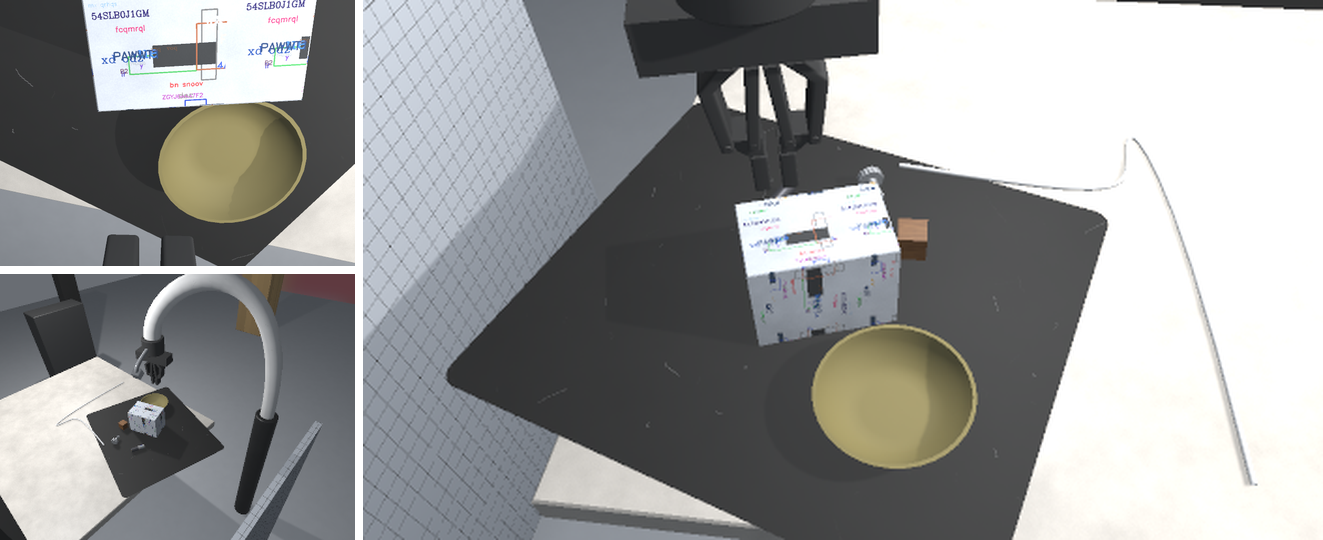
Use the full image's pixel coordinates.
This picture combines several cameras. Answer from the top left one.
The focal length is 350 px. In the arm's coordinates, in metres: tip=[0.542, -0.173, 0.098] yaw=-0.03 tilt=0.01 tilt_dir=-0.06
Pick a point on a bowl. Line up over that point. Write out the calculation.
Bowl: pixel (232, 161)
Spot straight below the gripper: (150, 75)
Error right in the image ≈ 0.074 m
Error up in the image ≈ -0.077 m
Image right, in the arm's axes = (cos(yaw), sin(yaw)) = (cos(-0.03), sin(-0.03)) = (1.000, -0.030)
Image up, in the arm's axes = (-sin(yaw), cos(yaw)) = (0.030, 1.000)
Move = error right × image right + error up × image up = 0.074 × (1.000, -0.030) + (-0.077) × (0.030, 1.000) = (0.072, -0.079) m
Goal = tip + move = (0.542, -0.173) + (0.072, -0.079) = (0.614, -0.252) m
Length of the move = √(0.072² + (-0.079)²) = 0.107 m
Lined up already (within 0.02 m)? 0.107 ≥ 0.02, so no
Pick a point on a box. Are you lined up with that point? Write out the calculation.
Box: pixel (197, 51)
Spot straight below the gripper: (150, 75)
Error right in the image ≈ 0.024 m
Error up in the image ≈ 0.044 m
Image right, in the arm's axes = (cos(yaw), sin(yaw)) = (cos(-0.03), sin(-0.03)) = (1.000, -0.030)
Image up, in the arm's axes = (-sin(yaw), cos(yaw)) = (0.030, 1.000)
Move = error right × image right + error up × image up = 0.024 × (1.000, -0.030) + 0.044 × (0.030, 1.000) = (0.025, 0.043) m
Goal = tip + move = (0.542, -0.173) + (0.025, 0.043) = (0.567, -0.130) m
Length of the move = √(0.025² + 0.043²) = 0.050 m
Lined up (within 0.02 m)? 0.050 ≥ 0.02, so no
